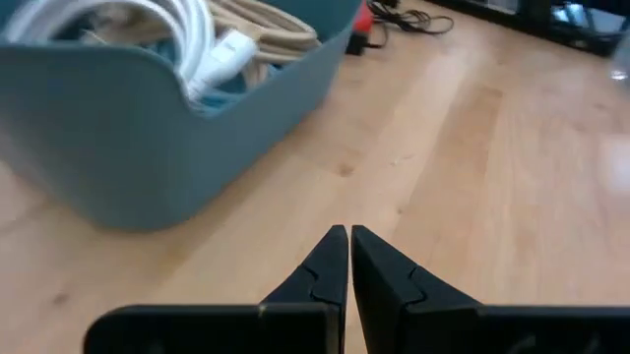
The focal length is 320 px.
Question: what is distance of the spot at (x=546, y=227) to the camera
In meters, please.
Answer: 0.245m

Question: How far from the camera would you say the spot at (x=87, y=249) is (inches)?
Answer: 7.3in

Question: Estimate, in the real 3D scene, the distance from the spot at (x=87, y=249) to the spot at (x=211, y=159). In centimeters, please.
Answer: 9.2cm

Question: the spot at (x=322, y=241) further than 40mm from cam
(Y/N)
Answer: Y

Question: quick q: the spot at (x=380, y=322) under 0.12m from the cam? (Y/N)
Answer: Y

